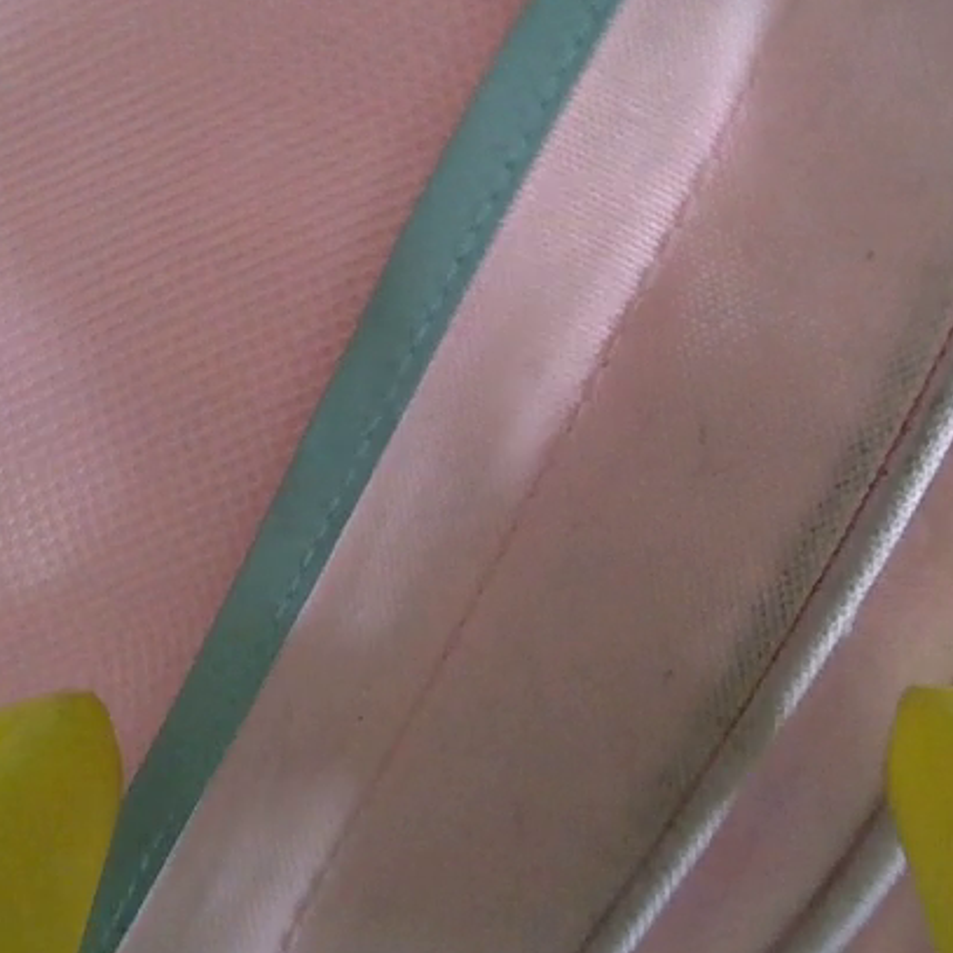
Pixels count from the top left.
How far away is the teal trim strip seen at (415, 303) from the hand's fingertips? No need to be exact. Tell me briefly. Answer: 49 millimeters from the fingertips.
